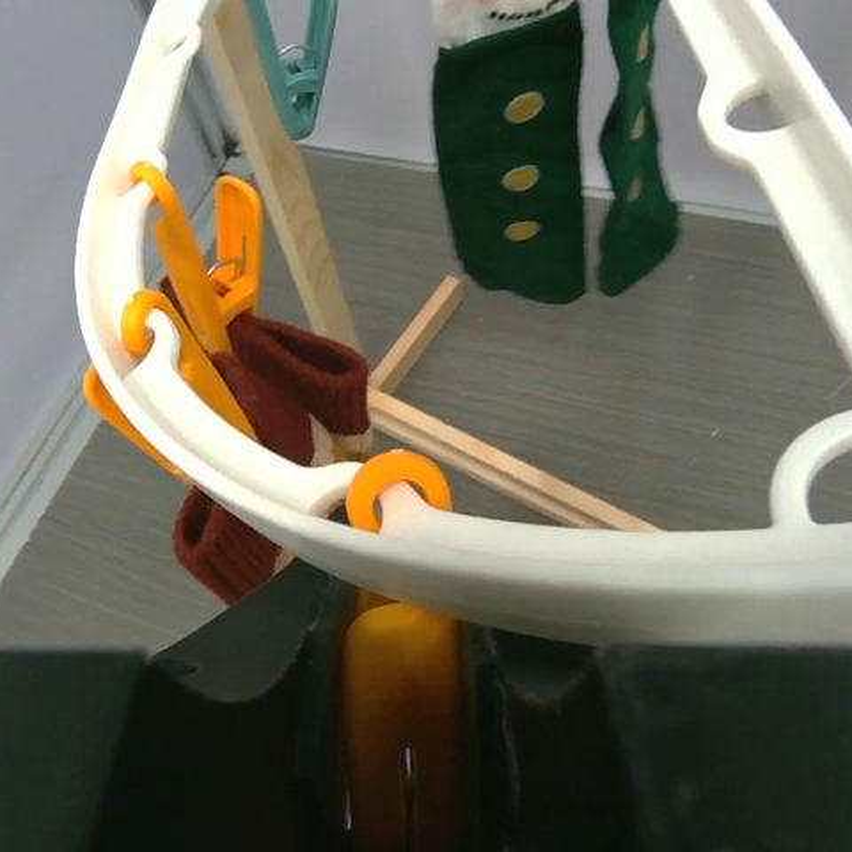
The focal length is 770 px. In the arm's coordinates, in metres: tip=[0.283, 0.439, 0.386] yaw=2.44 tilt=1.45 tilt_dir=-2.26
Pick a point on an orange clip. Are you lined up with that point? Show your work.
Orange clip: at (402, 646)
Going straight down, the gripper lands at: (509, 796)
Error right in the picture ≈ 0.009 m, ignoring height (the point only appears left of the landing spot because of the viewpoint)
Error up in the picture ≈ -0.038 m, ignoring height (the point only appears above the landing spot because of the viewpoint)
Picture right, in the arm's axes = (cos(yaw), sin(yaw)) = (cos(2.44), sin(2.44)) = (-0.764, 0.645)
Picture up, in the arm's axes = (-sin(yaw), cos(yaw)) = (-0.645, -0.764)
Move = error right × picture right + error up × picture up = 0.009 × (-0.764, 0.645) + (-0.038) × (-0.645, -0.764) = (0.018, 0.035) m
New position = tip + move = (0.283, 0.439) + (0.018, 0.035) = (0.301, 0.474) m
Length of the move = √(0.018² + 0.035²) = 0.039 m
Lined up (within 0.02 m)? 0.039 ≥ 0.02, so no
